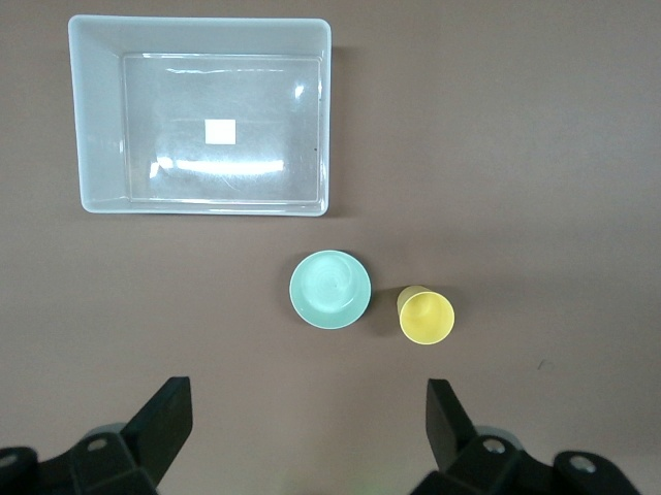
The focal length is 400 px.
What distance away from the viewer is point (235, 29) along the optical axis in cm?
50.3

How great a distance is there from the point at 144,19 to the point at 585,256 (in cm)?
71.0

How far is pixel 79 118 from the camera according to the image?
509mm

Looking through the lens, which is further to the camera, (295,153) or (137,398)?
(137,398)

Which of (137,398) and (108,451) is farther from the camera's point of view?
(137,398)

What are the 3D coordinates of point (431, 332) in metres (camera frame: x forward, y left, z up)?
(0.586, -0.143, -0.118)

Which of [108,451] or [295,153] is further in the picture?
[295,153]

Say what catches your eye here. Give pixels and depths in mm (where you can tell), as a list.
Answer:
- bowl (331, 289): 637 mm
- clear bin (99, 125)
- cup (427, 317): 633 mm

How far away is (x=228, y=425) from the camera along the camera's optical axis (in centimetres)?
67.0

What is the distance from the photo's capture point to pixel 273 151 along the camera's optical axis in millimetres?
605

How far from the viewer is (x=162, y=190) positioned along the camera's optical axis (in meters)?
0.613

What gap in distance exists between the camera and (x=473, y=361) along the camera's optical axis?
25.84 inches

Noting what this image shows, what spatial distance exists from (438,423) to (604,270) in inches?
25.28

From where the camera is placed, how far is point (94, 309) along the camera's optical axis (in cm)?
63.8

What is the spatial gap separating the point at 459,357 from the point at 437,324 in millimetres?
103

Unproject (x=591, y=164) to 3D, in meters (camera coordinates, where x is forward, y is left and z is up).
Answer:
(0.610, -0.396, 0.135)

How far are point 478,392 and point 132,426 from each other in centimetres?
65.1

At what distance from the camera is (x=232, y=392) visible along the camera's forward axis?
661mm
